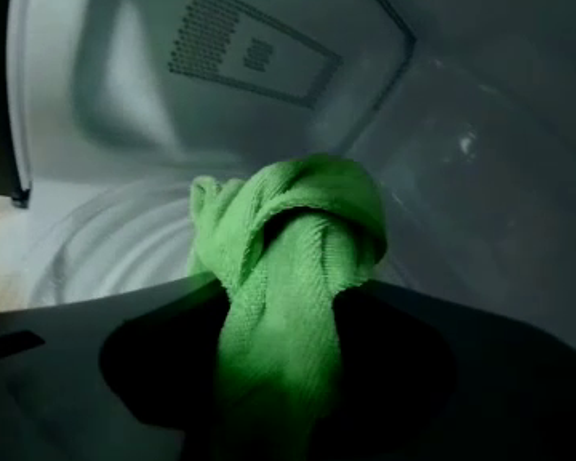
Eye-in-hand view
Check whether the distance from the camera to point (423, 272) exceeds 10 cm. yes
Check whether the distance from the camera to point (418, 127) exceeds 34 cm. no
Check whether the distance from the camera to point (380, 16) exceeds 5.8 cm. yes
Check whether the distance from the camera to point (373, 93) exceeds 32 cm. no
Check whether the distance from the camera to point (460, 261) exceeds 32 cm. no
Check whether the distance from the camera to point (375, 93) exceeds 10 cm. yes
